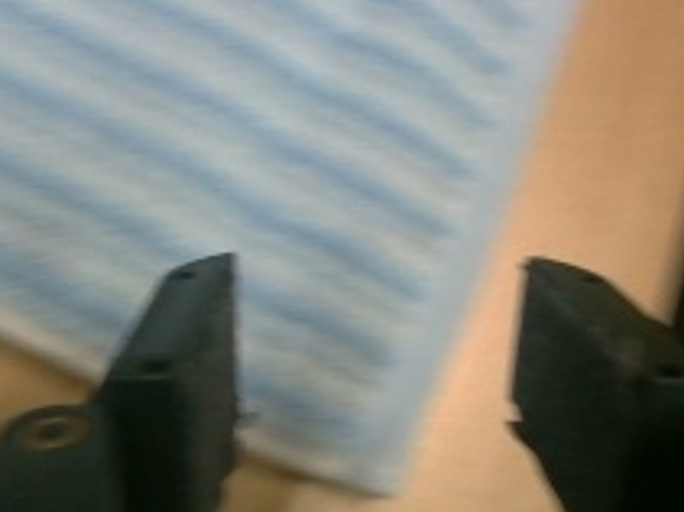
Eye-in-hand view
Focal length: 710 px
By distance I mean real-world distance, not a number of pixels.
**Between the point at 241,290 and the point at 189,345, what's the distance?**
8.6 cm.

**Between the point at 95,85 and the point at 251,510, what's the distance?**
10.7 cm.

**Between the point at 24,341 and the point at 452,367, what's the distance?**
9.8 cm.

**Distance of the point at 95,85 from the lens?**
17.2 cm.

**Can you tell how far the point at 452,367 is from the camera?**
17.2 cm.

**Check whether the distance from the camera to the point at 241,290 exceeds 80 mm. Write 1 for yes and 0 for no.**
1

